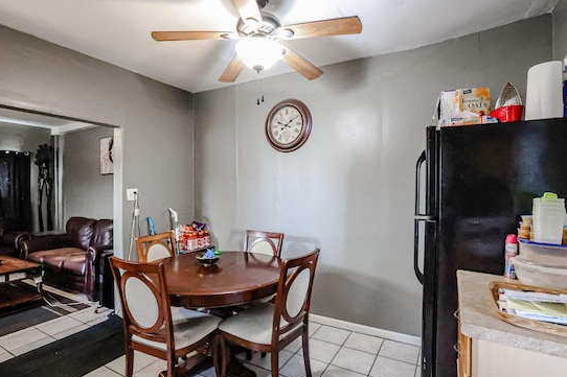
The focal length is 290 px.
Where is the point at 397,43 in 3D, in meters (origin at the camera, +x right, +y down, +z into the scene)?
(0.91, -1.16, 2.35)

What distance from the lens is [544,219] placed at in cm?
125

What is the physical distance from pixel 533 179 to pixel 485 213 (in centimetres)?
26

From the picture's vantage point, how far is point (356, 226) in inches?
103

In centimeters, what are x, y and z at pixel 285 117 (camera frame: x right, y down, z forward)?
(1, -72, 298)

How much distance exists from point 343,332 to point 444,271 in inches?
54.1

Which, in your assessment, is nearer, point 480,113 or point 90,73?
point 480,113

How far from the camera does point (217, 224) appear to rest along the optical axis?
343cm

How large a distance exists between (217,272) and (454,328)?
1.48 m

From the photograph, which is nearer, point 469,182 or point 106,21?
point 469,182

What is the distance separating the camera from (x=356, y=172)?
262 cm

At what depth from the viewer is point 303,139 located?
285cm

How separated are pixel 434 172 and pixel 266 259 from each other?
1.38 meters

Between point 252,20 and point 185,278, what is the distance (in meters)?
1.57

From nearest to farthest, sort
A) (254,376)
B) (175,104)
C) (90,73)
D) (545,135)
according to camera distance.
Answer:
(545,135)
(254,376)
(90,73)
(175,104)

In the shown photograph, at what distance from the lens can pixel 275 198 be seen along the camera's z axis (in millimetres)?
3048

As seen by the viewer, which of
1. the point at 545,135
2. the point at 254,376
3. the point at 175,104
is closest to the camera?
the point at 545,135

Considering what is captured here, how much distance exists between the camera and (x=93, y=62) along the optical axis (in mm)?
2606

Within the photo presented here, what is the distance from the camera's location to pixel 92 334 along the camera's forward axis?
2.54 meters

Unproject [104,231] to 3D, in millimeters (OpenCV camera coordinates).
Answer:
(-2470, 595, 3927)

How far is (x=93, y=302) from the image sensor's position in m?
3.22

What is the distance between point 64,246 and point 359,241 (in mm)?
4312

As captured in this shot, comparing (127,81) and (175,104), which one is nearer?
(127,81)
